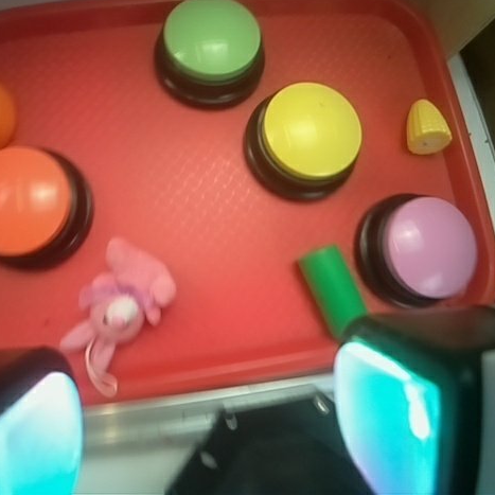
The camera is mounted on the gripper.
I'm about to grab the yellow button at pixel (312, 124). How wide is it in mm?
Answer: 73 mm
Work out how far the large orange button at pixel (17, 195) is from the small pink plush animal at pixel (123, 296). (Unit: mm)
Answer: Around 93 mm.
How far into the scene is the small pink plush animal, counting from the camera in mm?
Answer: The small pink plush animal sits about 222 mm away.
